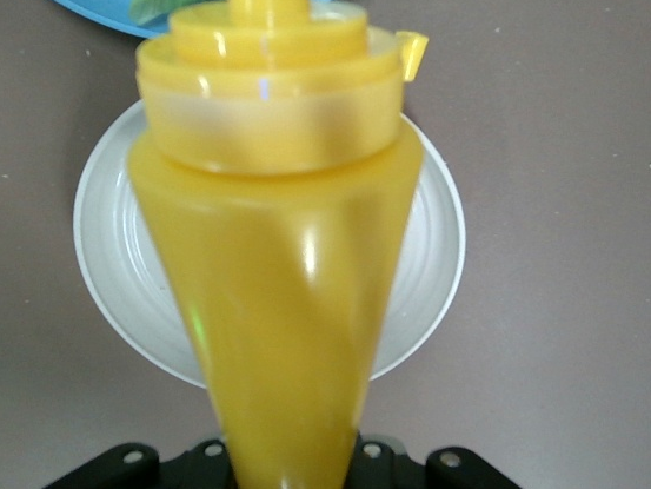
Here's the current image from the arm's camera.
Say the depth of the yellow squeeze bottle at (276, 260). (in cm) Leave out the unit.
16.9
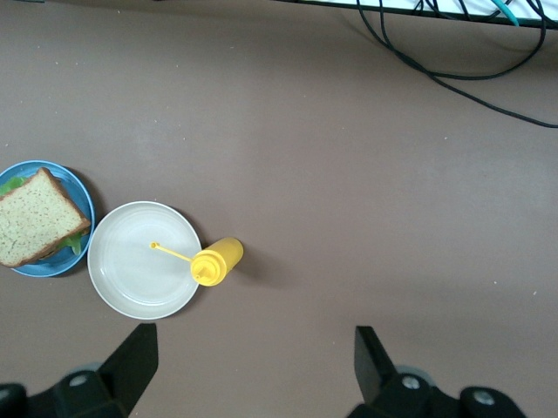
Say the depth of the yellow bottle at (216, 262). (in cm) Leave out the unit.
42.6
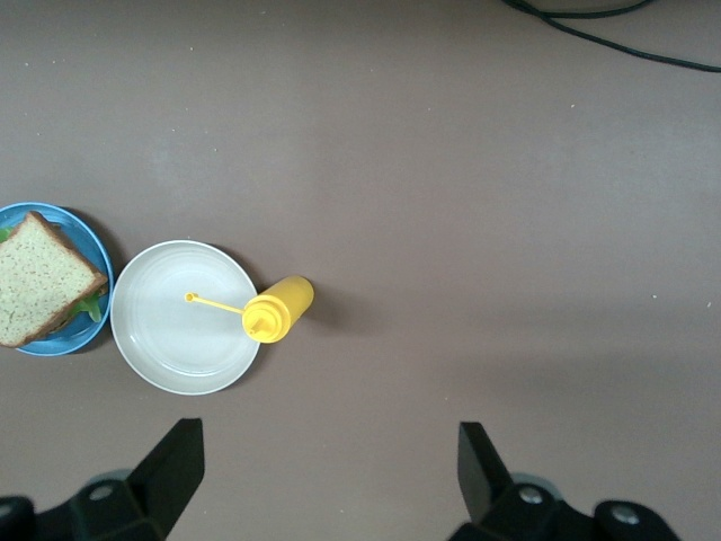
Say the depth of point (204, 365). (in cm) Leave out the unit.
57.0
